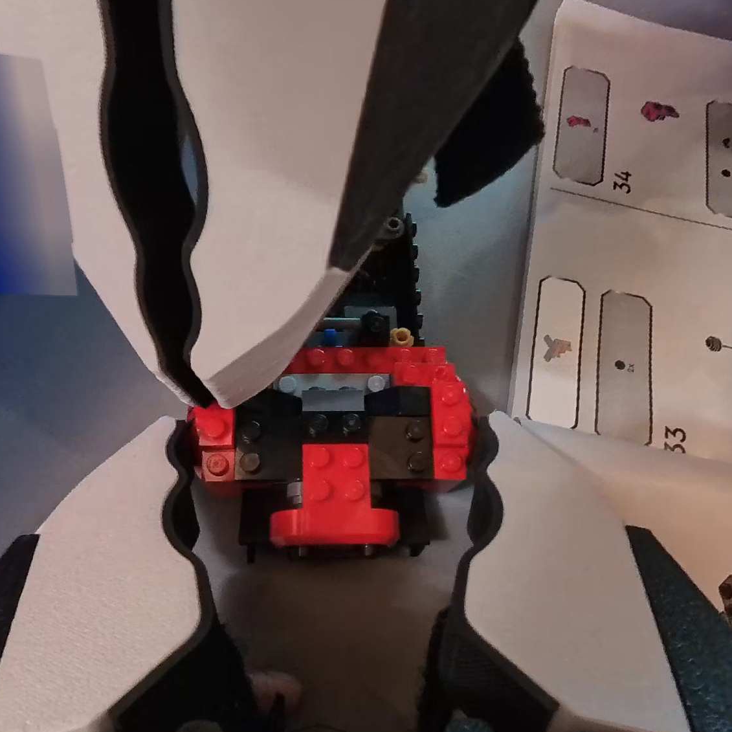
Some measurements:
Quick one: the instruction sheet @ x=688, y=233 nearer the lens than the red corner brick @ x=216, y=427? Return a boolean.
false

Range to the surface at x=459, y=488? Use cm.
Measured from the camera, the surface at x=459, y=488 is 14.7 cm away.

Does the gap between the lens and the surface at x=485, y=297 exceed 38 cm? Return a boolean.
false

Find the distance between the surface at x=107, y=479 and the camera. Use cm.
From the lens, the surface at x=107, y=479 is about 9.6 cm away.

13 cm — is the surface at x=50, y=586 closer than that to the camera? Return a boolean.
true

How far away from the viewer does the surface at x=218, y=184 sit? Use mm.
From the viewpoint of this photo, the surface at x=218, y=184 is 78 mm away.

